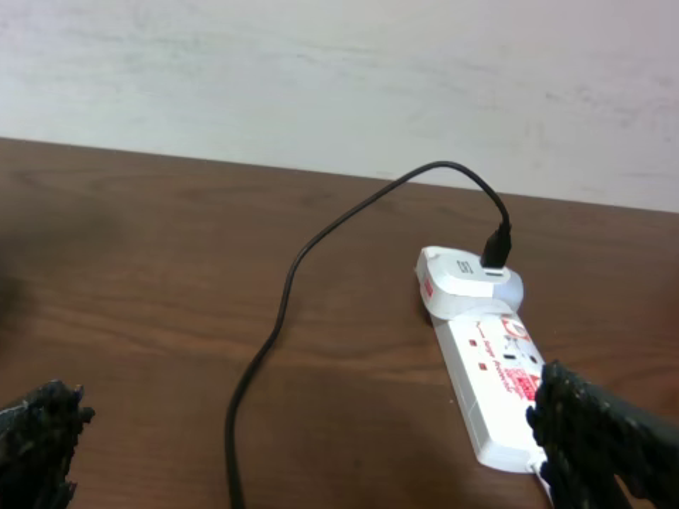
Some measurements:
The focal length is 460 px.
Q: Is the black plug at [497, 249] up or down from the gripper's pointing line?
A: down
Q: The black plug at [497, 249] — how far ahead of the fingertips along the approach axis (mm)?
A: 269 millimeters
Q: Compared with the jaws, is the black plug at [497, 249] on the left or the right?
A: right
